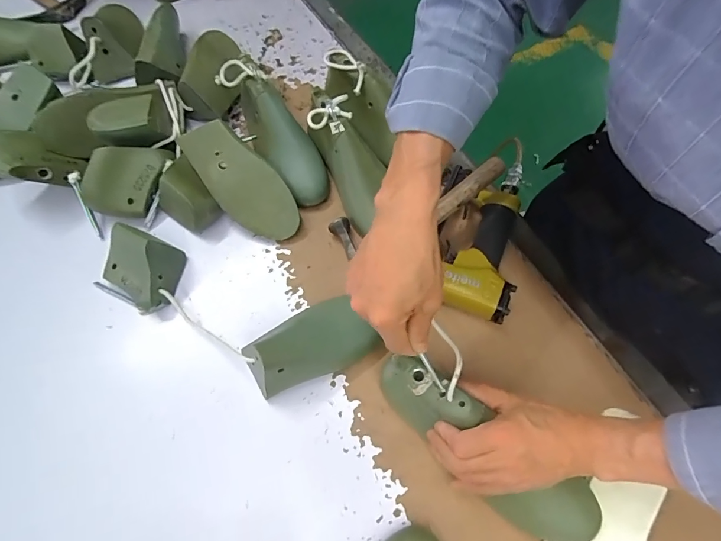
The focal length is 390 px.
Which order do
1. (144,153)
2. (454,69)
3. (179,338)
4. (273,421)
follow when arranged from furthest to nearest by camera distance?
(144,153) > (179,338) > (273,421) > (454,69)

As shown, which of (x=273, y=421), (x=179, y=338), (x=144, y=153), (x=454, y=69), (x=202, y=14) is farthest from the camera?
(x=202, y=14)

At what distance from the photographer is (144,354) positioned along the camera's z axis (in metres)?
0.487

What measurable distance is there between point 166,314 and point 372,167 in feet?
1.069

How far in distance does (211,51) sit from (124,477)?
0.600m

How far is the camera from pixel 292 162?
0.537 metres

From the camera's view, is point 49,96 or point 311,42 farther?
point 311,42

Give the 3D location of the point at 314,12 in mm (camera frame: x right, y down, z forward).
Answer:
(-84, -483, 740)

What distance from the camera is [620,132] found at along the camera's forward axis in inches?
9.96

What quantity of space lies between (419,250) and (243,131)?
0.445 metres

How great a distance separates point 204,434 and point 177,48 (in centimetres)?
59.4

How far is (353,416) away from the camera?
43.5 cm

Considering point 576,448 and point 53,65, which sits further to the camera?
point 53,65

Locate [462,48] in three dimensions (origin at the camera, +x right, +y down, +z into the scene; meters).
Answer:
(0.078, -0.168, 0.293)

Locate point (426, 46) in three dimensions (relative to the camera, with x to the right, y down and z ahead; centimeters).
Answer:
(5.2, -17.3, 30.1)

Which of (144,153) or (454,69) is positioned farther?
(144,153)

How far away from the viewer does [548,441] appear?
0.322 m

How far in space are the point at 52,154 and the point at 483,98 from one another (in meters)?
0.550

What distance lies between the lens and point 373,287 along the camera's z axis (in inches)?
11.95

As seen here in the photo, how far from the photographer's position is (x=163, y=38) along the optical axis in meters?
0.607

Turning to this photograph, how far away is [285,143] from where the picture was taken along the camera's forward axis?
53.6 cm

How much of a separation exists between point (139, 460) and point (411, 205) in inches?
16.74

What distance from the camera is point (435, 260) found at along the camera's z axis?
30.0cm
